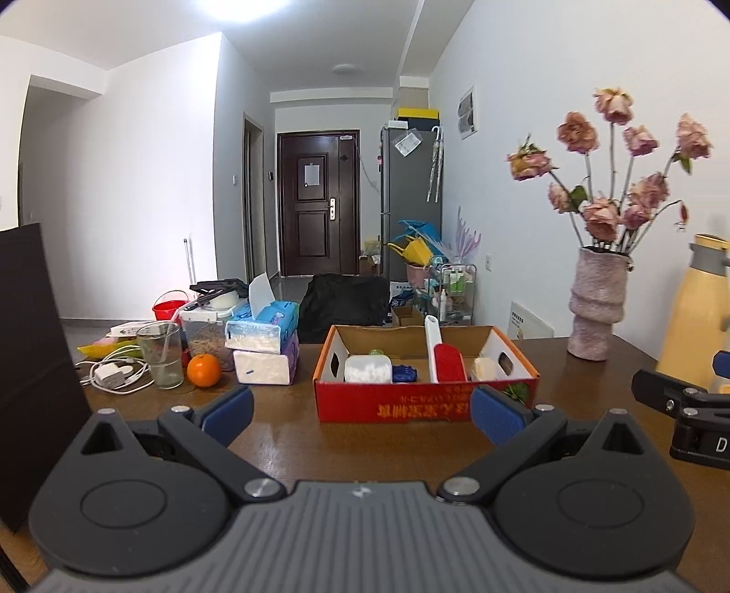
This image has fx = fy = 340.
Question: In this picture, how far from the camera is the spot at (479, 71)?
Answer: 1.77 metres

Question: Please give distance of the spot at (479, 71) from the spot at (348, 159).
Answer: 2.96 metres

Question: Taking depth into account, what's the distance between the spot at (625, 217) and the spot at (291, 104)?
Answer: 4.75 metres

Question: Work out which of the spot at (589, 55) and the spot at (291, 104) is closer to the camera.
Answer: the spot at (589, 55)

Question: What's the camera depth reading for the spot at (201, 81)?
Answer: 2.20 metres

